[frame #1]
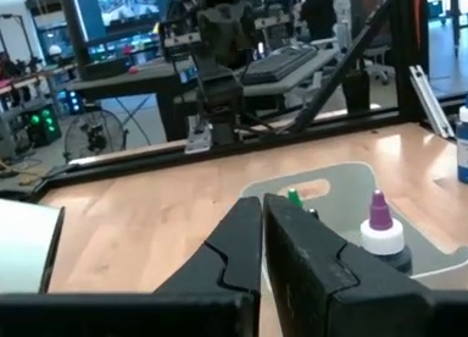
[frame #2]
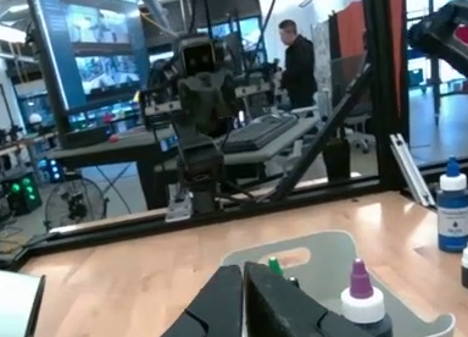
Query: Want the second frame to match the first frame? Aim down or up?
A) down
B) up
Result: A)
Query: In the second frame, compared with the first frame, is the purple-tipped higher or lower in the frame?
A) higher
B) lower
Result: B)
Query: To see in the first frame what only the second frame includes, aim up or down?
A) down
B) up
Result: B)
